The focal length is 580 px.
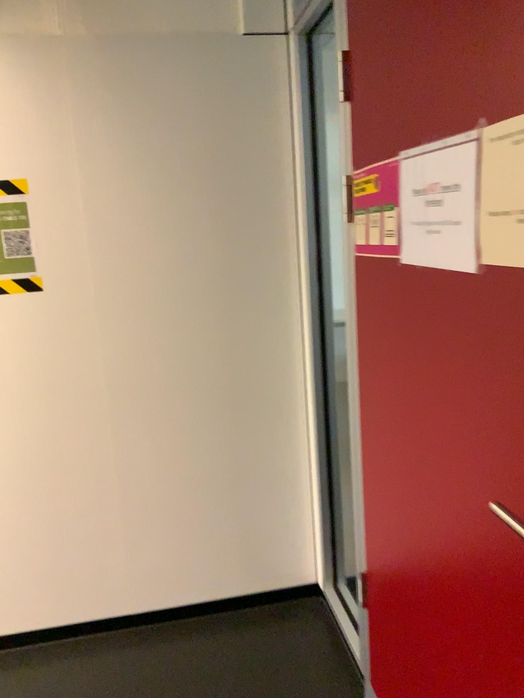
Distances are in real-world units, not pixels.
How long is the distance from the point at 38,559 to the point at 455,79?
2.05m

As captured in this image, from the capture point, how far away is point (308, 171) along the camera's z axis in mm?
1992

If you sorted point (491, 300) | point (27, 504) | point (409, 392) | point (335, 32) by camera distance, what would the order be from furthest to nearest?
point (27, 504), point (335, 32), point (409, 392), point (491, 300)

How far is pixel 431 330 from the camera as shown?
44.9 inches

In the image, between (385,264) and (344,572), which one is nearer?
(385,264)

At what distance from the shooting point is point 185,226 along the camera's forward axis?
2.03m

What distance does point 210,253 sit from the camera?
81.2 inches

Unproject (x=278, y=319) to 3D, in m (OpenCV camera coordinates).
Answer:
(0.06, -0.08, 2.15)

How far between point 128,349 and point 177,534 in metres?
0.74

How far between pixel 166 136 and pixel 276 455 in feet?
4.00

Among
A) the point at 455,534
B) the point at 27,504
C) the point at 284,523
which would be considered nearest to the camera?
the point at 455,534

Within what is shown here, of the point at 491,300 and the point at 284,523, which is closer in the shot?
the point at 491,300

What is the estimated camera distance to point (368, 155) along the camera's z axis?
1433 millimetres

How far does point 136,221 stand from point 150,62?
0.52 metres

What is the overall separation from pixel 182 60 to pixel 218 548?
1.77m

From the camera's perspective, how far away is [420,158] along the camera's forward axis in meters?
1.13

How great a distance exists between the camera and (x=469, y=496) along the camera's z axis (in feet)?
3.49

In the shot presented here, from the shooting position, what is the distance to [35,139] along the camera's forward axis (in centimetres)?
190

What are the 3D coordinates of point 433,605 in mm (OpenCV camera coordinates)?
(376, 573, 1268)

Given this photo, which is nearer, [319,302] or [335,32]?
[335,32]

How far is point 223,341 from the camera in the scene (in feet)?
6.97

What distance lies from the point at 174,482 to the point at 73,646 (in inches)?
28.5

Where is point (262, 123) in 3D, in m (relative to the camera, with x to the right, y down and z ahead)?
(0.00, -0.76, 2.02)
